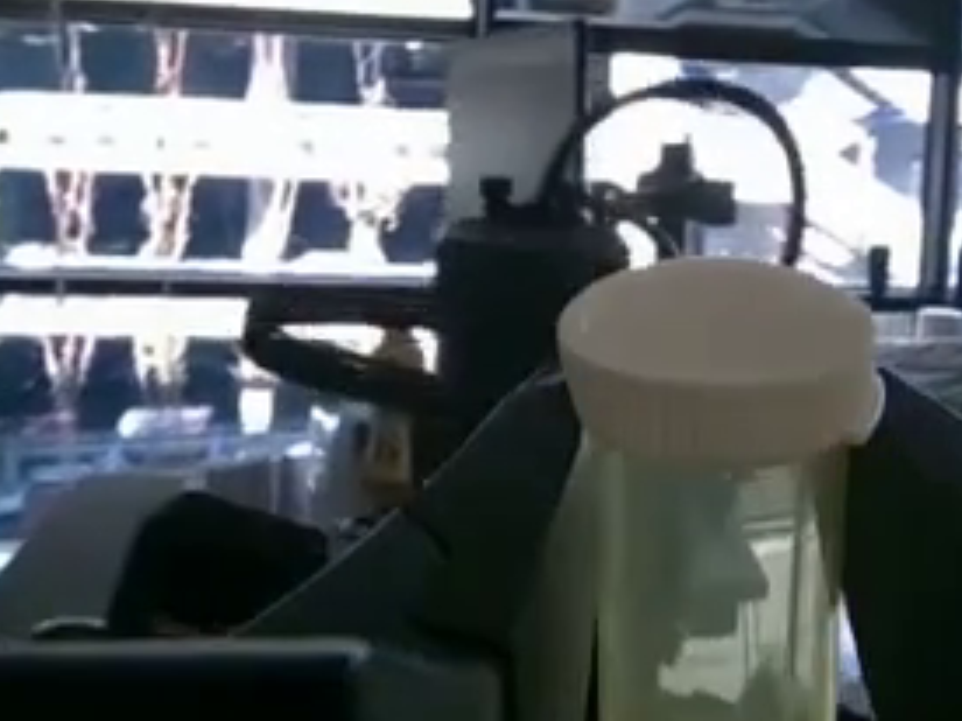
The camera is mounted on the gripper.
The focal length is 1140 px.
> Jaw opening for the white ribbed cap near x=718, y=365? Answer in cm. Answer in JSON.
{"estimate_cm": 2.4}
